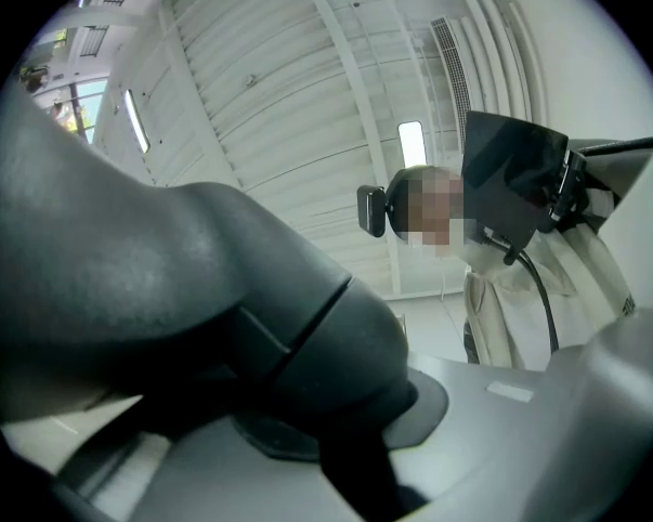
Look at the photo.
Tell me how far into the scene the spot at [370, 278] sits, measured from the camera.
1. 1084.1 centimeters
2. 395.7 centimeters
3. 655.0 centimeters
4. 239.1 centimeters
4.
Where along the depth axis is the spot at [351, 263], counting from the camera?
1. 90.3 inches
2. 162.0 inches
1.
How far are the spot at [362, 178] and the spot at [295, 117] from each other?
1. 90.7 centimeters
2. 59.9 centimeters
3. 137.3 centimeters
1.
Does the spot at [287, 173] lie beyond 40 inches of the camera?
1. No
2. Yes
2.
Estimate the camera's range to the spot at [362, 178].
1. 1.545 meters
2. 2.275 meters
1.
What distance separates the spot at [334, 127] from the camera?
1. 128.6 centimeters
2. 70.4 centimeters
1.
